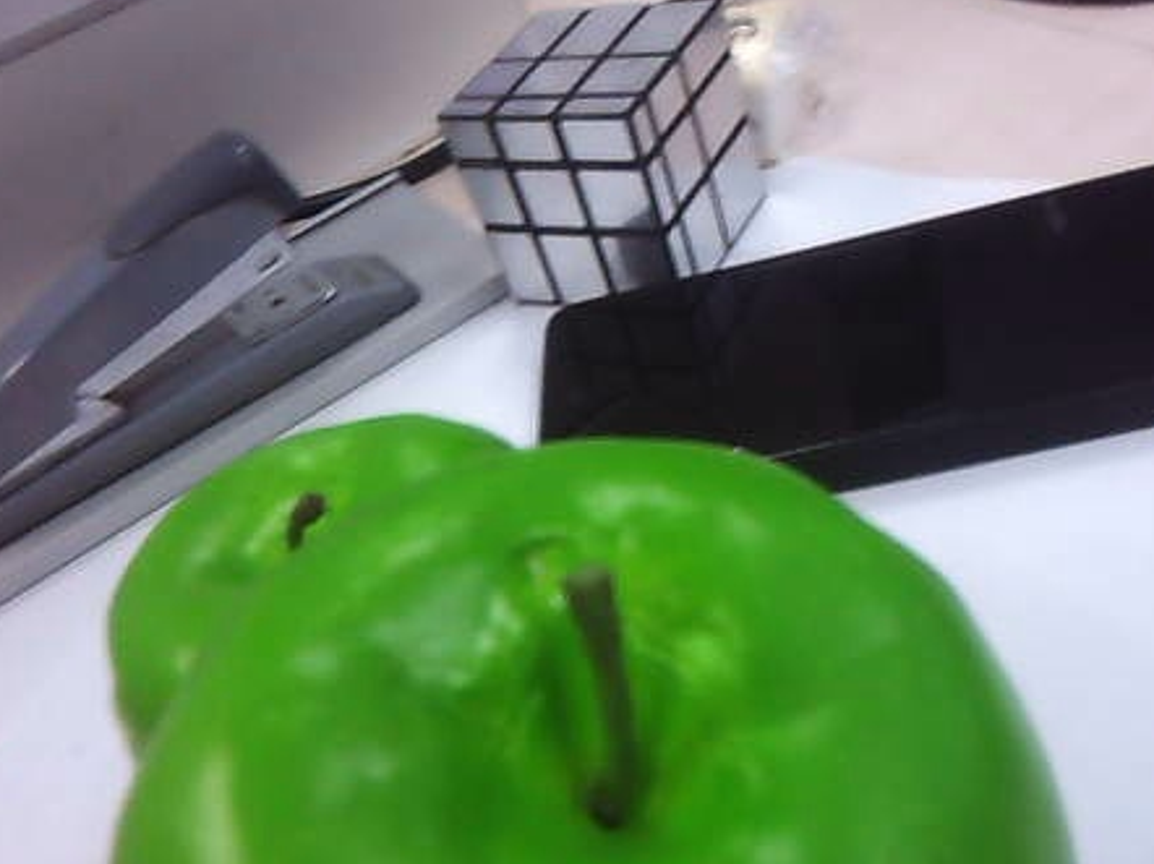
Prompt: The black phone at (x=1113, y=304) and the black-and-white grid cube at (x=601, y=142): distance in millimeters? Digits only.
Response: 125

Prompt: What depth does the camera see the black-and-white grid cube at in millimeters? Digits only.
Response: 284

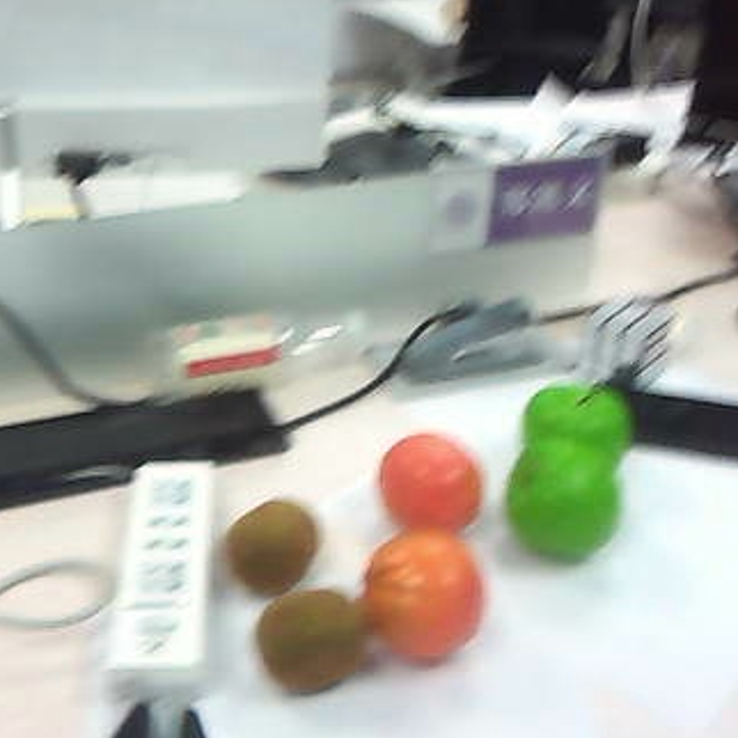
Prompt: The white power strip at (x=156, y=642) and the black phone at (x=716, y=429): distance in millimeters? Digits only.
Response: 503

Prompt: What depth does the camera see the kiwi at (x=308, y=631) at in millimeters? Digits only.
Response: 609

